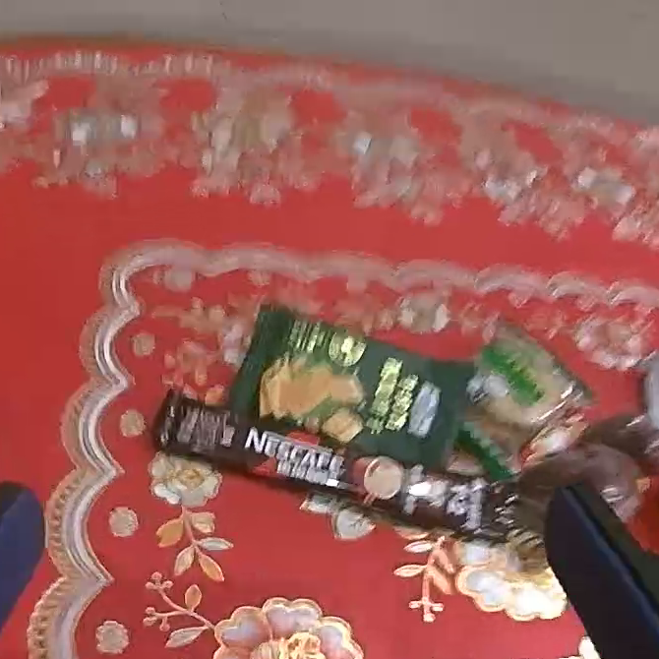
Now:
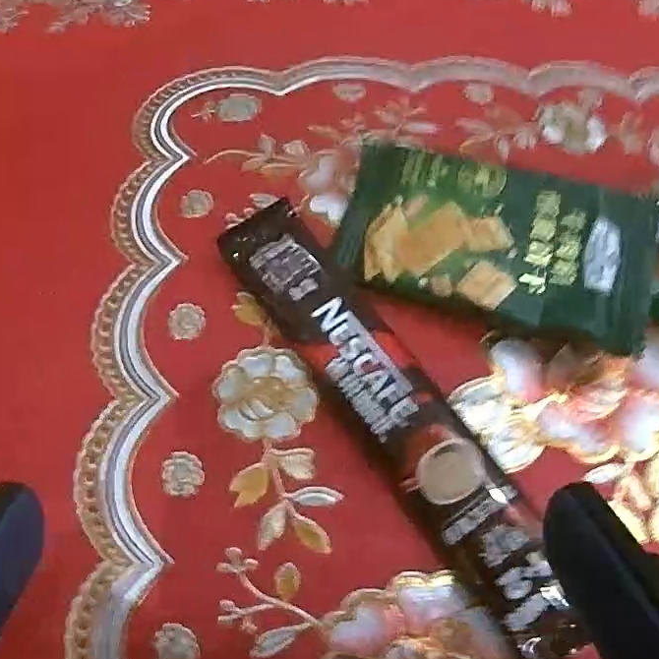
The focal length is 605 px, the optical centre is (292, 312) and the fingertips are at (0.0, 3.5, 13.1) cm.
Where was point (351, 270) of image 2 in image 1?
[249, 406]
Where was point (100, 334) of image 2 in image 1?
[68, 424]
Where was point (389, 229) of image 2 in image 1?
[278, 380]
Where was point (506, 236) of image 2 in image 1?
[359, 392]
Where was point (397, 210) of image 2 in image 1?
[285, 366]
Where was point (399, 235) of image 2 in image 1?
[285, 385]
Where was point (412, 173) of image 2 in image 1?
[296, 339]
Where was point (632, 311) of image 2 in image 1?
[440, 448]
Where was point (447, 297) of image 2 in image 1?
[314, 433]
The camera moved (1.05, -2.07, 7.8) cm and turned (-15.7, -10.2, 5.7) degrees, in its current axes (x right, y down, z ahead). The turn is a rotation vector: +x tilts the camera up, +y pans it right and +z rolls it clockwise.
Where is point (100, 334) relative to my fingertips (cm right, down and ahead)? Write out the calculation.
In image 1: (68, 424)
Lens distortion: too large to triangulate
Depth by eye ≈ 17.4 cm
Right of the camera ≈ -5.7 cm
Down from the camera ≈ 0.7 cm
Offset = (right, down, depth) - fingertips = (-5.7, 0.7, 17.4) - (0.0, 3.5, 13.1) = (-5.7, -2.8, 4.3) cm
If I closed now, would that point be between the fingertips? no
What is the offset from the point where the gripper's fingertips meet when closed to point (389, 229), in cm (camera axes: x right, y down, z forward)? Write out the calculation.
In image 1: (278, 380)
Lens distortion: too large to triangulate
Depth by eye ≈ 16.9 cm
Right of the camera = (x - centre x) · depth / focal length = (389 - 292) · 16.9 / 605 = 2.7 cm
Down from the camera = (y - centre y) · depth / focal length = (229 - 312) · 16.9 / 605 = -2.3 cm
Offset = (right, down, depth) - fingertips = (2.7, -2.3, 16.9) - (0.0, 3.5, 13.1) = (2.7, -5.8, 3.8) cm
If I closed now, would that point be between the fingertips? no
